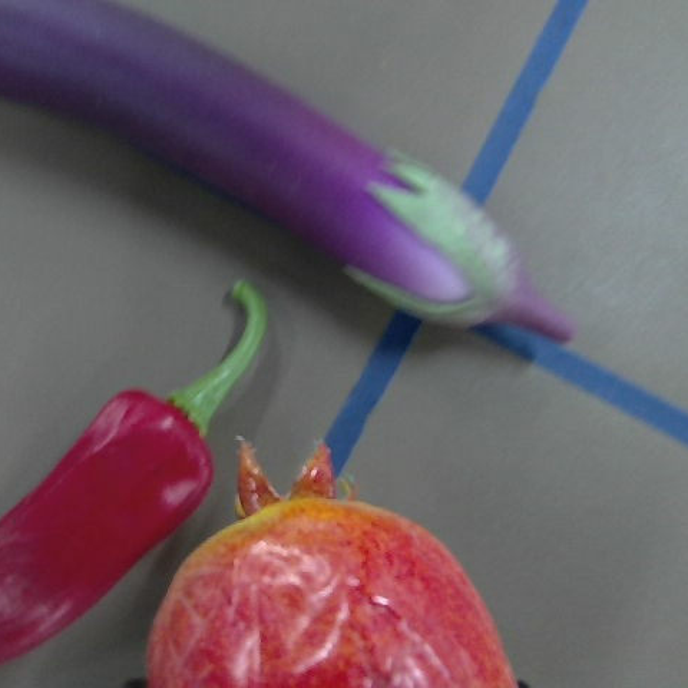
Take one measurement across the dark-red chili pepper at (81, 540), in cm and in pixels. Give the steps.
Real size: about 3.5 cm
Edges: (34, 490), (117, 580)
Apparent size = sqrt((117 - 34)^2 + (580 - 490)^2) = 122 px
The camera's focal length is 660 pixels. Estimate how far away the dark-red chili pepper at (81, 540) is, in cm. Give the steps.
Distance = focal length * real size / apparent size = 660 * 3.5 / 122 = 18.9 cm
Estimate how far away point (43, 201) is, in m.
0.24
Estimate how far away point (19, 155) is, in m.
0.24
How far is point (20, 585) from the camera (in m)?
0.18
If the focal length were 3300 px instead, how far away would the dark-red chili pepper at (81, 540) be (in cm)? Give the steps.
Distance = focal length * real size / apparent size = 3300 * 3.5 / 122 = 94.7 cm
